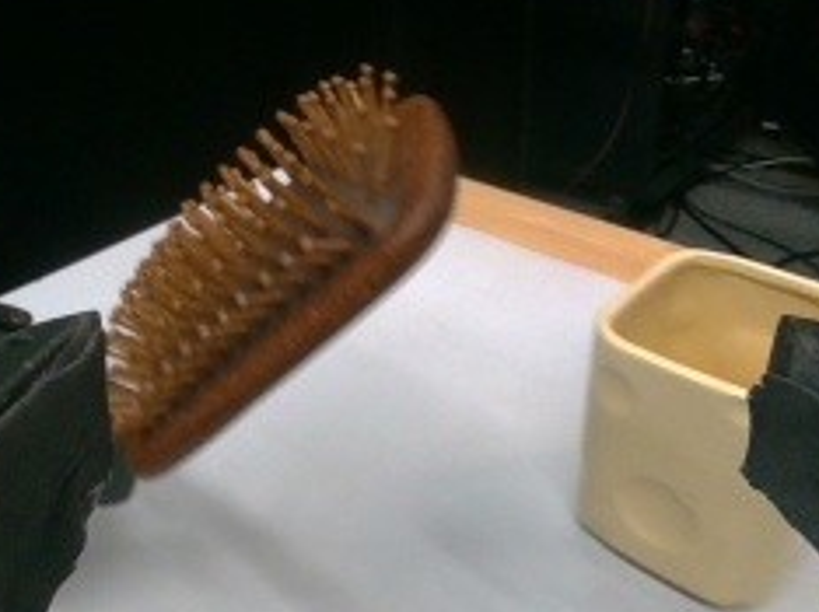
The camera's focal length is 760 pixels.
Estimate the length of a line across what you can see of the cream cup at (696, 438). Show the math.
Real size ≈ 13.0 cm
Edges: (645, 572), (764, 266)
Apparent size = √((764 - 645)² + (572 - 266)²) = 328 px
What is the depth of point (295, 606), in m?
0.315
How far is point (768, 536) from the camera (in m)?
0.267
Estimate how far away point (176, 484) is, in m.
0.377
